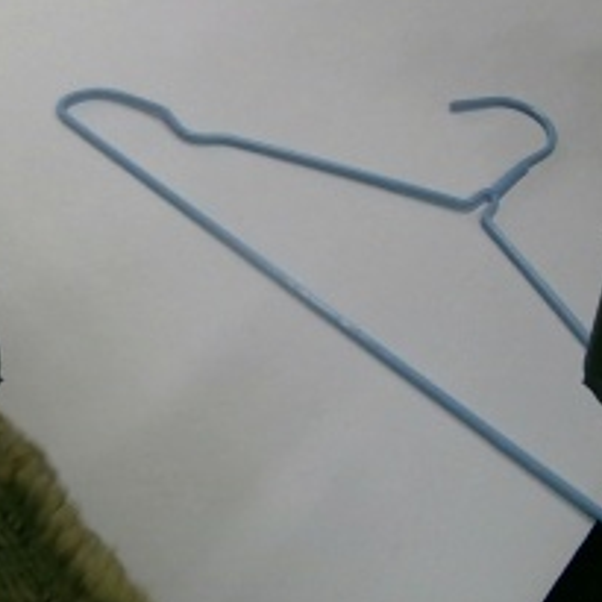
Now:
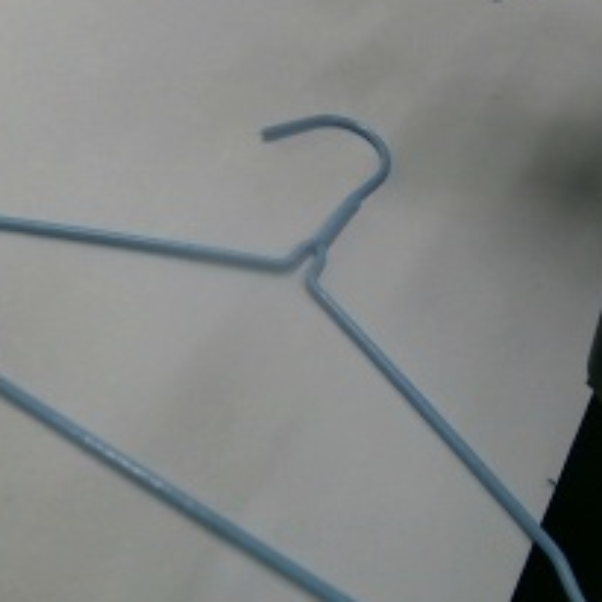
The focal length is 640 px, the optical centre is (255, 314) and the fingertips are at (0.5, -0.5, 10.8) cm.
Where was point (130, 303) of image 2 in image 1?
[342, 214]
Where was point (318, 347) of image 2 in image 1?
[489, 268]
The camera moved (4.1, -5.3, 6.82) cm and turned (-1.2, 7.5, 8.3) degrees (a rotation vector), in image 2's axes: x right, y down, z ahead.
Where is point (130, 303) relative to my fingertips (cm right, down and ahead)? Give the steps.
Same point in image 1: (342, 214)
Lens distortion: small
With the camera's turn undone = (342, 214) rotated by (1.2, -7.5, -8.3) degrees = (242, 196)
Parallax in x = 242 − 130 = 112 px
Pixels from centre = 242 − 255 = -13 px
Depth = (focal length × move right − pixels from centre × move ahead) / parallax = (640 × 4.1 − (-13) × 6.82) / 112 = (2624 − (-88.66)) / 112 = 2712.66 / 112 = 24.2 cm
Right of the camera = (x − centre x) × depth / focal length = (130 − 255) × 24.2 / 640 = -4.7 cm
Down from the camera = (y − centre y) × depth / focal length = (303 − 314) × 24.2 / 640 = -0.4 cm
Offset = (right, down, depth) − fingertips = (-4.7, -0.4, 24.2) − (0.5, -0.5, 10.8) = (-5.2, 0.1, 13.4) cm
Between the fingers? no
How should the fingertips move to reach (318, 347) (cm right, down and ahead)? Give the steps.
Same point in image 1: (489, 268)
Lens distortion: small
With the camera's turn undone = (489, 268) rotated by (1.2, -7.5, -8.3) degrees = (389, 230)
Parallax in y = 230 − 347 = -117 px
Pixels from centre = 230 − 314 = -84 px
Depth = (focal length × move down − pixels from centre × move ahead) / parallax = (640 × (-5.3) − (-84) × 6.82) / (-117) = (-3392 − (-572.88)) / (-117) = -2819.12 / (-117) = 24.1 cm
Right of the camera = (x − centre x) × depth / focal length = (318 − 255) × 24.1 / 640 = 2.4 cm
Down from the camera = (y − centre y) × depth / focal length = (347 − 314) × 24.1 / 640 = 1.2 cm
Offset = (right, down, depth) − fingertips = (2.4, 1.2, 24.1) − (0.5, -0.5, 10.8) = (1.9, 1.7, 13.3) cm
Between the fingers? no
